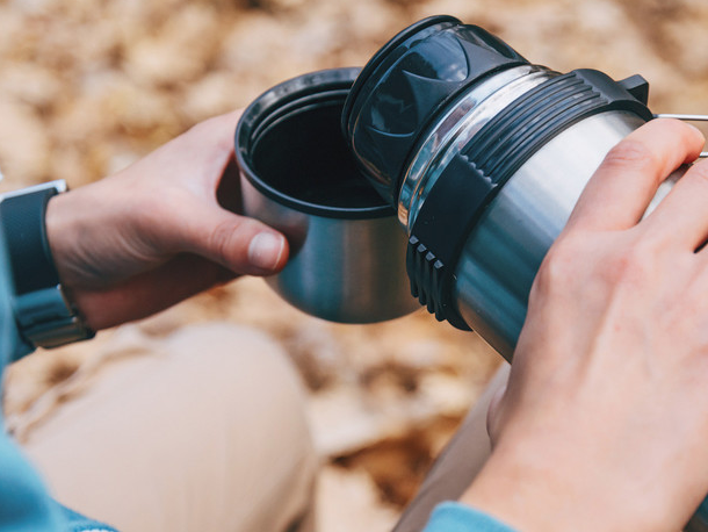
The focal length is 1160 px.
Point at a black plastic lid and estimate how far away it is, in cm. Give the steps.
Location: (416, 92)
Edges: (356, 156), (474, 26)
Size in the image = √((474 − 356)² + (156 − 26)²) = 176 px
Actual size ≈ 5.9 cm
Depth = focal length × actual size ÷ size in the image = 1160 × 5.9 ÷ 176 = 38.9 cm
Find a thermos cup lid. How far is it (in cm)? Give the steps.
Location: (320, 205)
Edges: (276, 87), (368, 322)
Size in the image = √((368 − 276)² + (322 − 87)²) = 252 px
Actual size ≈ 10.2 cm
Depth = focal length × actual size ÷ size in the image = 1160 × 10.2 ÷ 252 = 47.0 cm
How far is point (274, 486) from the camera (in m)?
0.591
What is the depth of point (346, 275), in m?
0.456
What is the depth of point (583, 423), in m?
0.312
